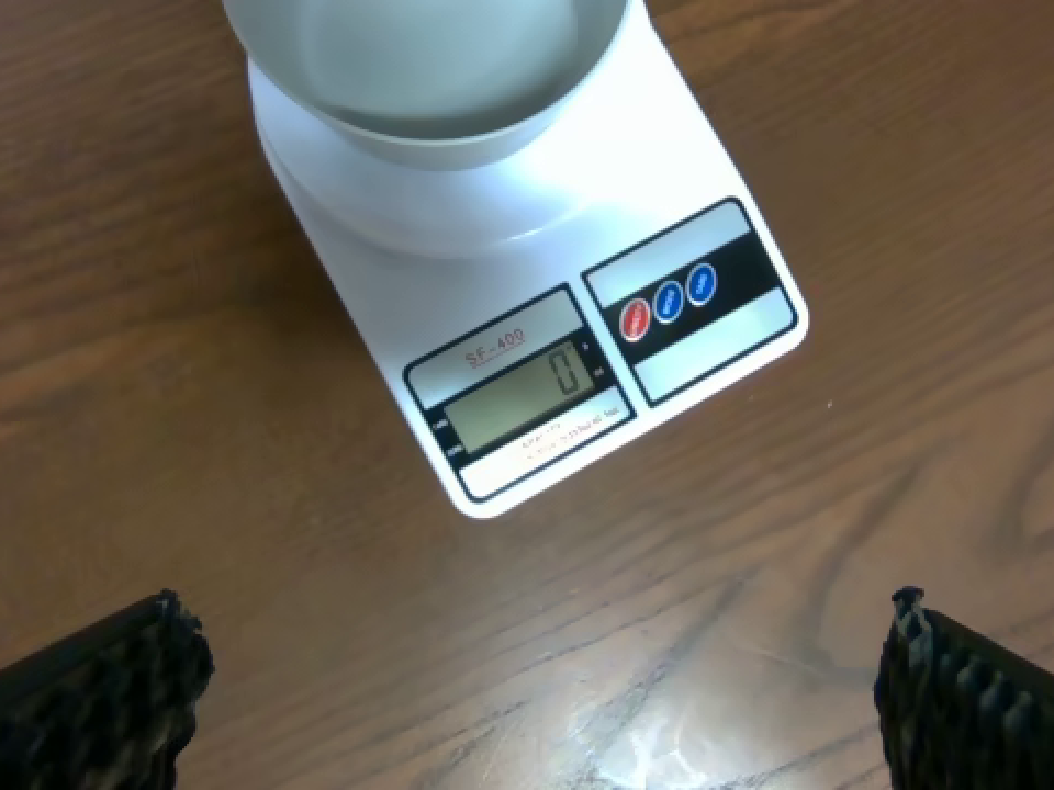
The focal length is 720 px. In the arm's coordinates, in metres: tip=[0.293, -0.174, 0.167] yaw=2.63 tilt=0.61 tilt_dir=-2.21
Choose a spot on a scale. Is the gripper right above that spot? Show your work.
Scale: at (565, 284)
Spot straight below the gripper: (505, 556)
Error right in the picture ≈ 0.019 m
Error up in the picture ≈ 0.098 m
Picture right, in the arm's axes = (cos(yaw), sin(yaw)) = (cos(2.63), sin(2.63)) = (-0.872, 0.490)
Picture up, in the arm's axes = (-sin(yaw), cos(yaw)) = (-0.490, -0.872)
Move = error right × picture right + error up × picture up = 0.019 × (-0.872, 0.490) + 0.098 × (-0.490, -0.872) = (-0.065, -0.076) m
Goal = tip + move = (0.293, -0.174) + (-0.065, -0.076) = (0.228, -0.250) m
Length of the move = √((-0.065)² + (-0.076)²) = 0.100 m
Lined up (within 0.02 m)? 0.100 ≥ 0.02, so no
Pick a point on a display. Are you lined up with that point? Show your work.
Display: at (550, 380)
Spot straight below the gripper: (505, 556)
Error right in the picture ≈ 0.015 m
Error up in the picture ≈ 0.063 m
Picture right, in the arm's axes = (cos(yaw), sin(yaw)) = (cos(2.63), sin(2.63)) = (-0.872, 0.490)
Picture up, in the arm's axes = (-sin(yaw), cos(yaw)) = (-0.490, -0.872)
Move = error right × picture right + error up × picture up = 0.015 × (-0.872, 0.490) + 0.063 × (-0.490, -0.872) = (-0.044, -0.048) m
Goal = tip + move = (0.293, -0.174) + (-0.044, -0.048) = (0.249, -0.222) m
Length of the move = √((-0.044)² + (-0.048)²) = 0.065 m
Lined up (within 0.02 m)? 0.065 ≥ 0.02, so no
